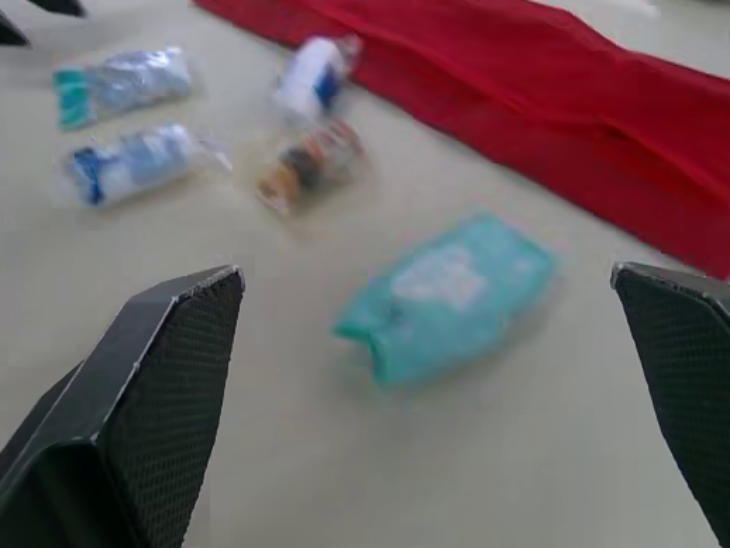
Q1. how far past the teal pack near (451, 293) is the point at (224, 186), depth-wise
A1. 89mm

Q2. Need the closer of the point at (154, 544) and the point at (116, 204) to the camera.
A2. the point at (154, 544)

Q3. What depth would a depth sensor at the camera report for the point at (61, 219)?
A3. 296mm

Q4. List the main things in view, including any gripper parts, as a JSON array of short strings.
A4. ["teal packet", "small clear-wrapped item with teal end", "small clear-wrapped item with blue end", "small white and blue wrapped item", "small brown and orange wrapped item", "red fabric", "black gripper fingers", "pale tabletop"]

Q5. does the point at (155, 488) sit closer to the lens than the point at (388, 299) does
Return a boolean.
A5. true

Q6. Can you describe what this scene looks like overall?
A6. Two black gripper fingers reach in over a pale surface, with a teal packet lying between them. Several small wrapped items are scattered farther back, and a strip of red fabric runs across the upper right. The picture is rather blurry.

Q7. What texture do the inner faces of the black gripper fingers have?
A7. a fine grid of small bumps

